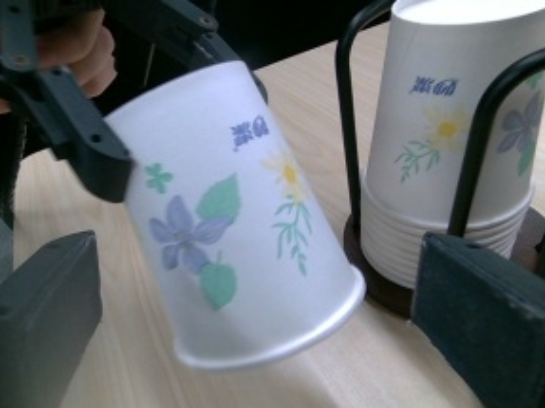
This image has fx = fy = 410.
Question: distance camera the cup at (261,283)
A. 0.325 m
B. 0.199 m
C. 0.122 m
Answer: C

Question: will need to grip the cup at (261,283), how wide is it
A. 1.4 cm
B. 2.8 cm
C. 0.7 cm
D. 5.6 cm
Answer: D

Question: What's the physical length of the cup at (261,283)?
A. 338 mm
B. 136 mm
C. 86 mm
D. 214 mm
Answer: C

